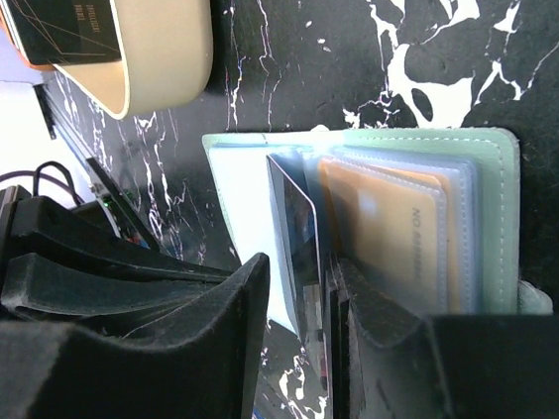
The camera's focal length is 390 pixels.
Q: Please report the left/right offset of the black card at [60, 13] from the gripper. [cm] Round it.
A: left 14 centimetres
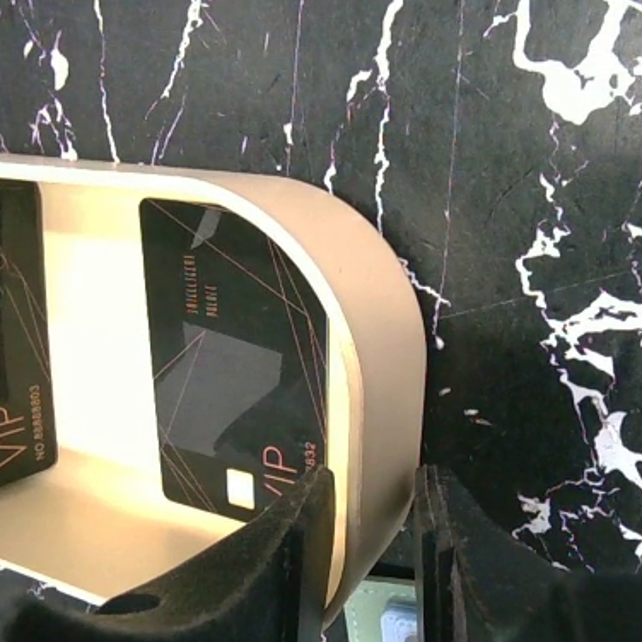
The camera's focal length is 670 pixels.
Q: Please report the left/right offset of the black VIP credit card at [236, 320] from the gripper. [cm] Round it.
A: left 3 centimetres
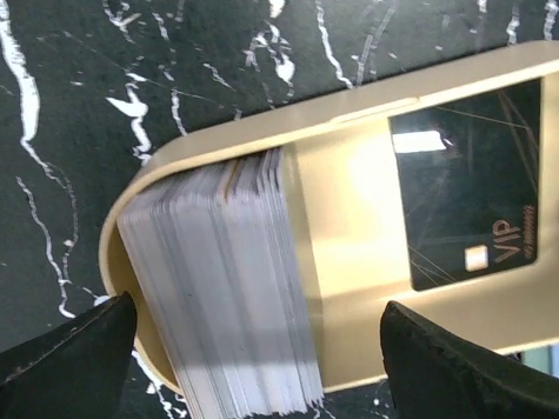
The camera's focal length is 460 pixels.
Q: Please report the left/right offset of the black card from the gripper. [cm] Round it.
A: right 8 centimetres
